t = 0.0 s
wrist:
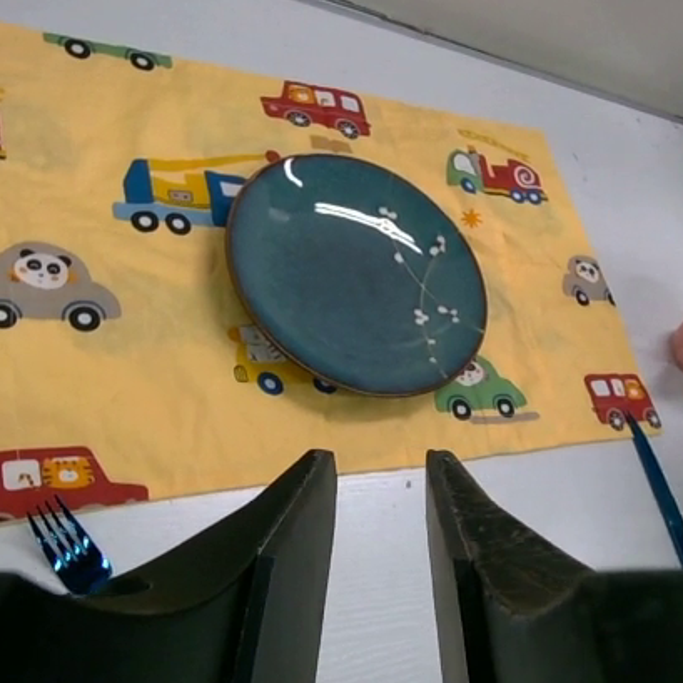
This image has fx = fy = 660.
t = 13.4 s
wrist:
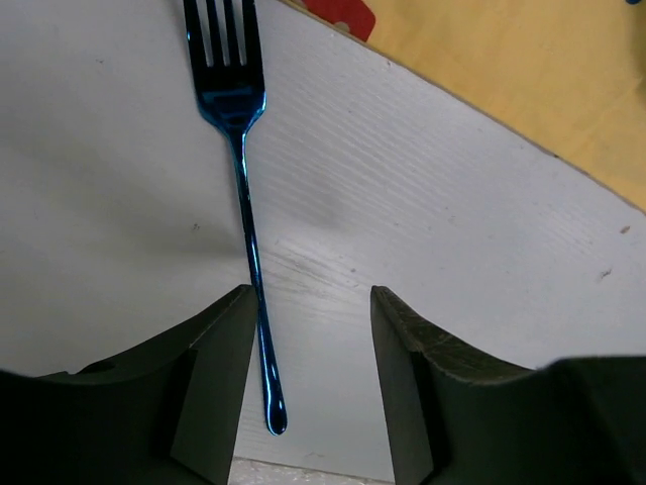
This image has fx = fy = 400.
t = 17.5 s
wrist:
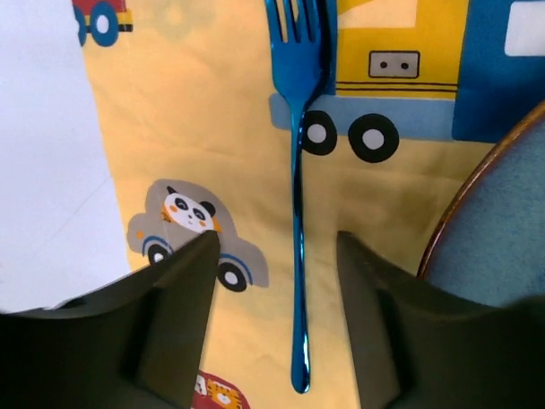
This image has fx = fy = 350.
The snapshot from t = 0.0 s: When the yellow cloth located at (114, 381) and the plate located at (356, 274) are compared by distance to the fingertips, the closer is the yellow cloth.
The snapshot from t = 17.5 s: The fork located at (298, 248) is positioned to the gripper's right.
